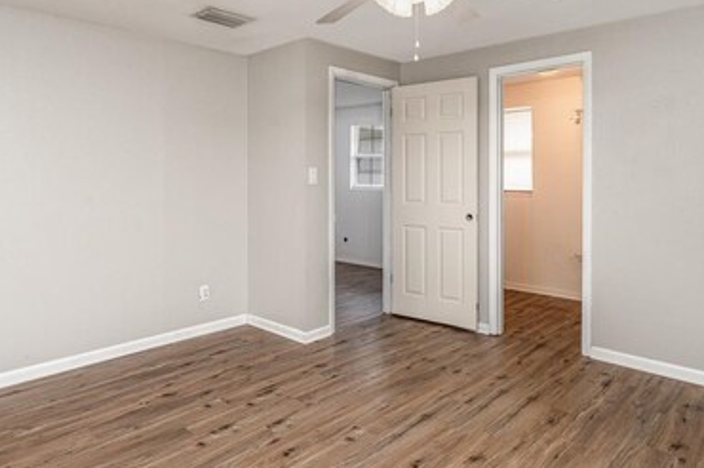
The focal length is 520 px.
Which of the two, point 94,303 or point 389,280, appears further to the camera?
point 389,280

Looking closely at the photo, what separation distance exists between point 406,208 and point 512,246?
1931 mm

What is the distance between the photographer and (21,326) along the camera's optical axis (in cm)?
333

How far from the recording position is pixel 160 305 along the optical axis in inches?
161

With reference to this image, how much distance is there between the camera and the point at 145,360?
3.79 metres

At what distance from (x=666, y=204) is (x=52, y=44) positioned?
4.26 meters

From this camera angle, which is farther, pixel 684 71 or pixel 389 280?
pixel 389 280

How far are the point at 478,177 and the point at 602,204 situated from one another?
3.17 ft

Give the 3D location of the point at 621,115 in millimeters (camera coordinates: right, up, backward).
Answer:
(1887, 855, -3750)

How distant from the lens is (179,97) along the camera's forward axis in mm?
4024

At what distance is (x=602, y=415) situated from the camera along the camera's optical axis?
3.15 m

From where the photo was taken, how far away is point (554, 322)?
4958 mm

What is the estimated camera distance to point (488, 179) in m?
4.42

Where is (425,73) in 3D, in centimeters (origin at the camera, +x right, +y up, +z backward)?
(67, 150, -475)

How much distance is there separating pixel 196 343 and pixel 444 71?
3.13m

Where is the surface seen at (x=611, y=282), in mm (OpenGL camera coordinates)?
(1846, -325, -3935)

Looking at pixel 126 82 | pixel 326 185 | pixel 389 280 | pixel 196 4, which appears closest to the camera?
pixel 196 4

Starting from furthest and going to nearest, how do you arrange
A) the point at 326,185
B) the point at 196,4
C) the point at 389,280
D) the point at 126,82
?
the point at 389,280, the point at 326,185, the point at 126,82, the point at 196,4

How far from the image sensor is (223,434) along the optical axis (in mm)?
2787

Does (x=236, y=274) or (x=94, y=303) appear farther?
(x=236, y=274)

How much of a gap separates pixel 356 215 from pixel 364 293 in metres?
1.96

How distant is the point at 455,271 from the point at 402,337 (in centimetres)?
75

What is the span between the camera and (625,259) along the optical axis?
3.86m
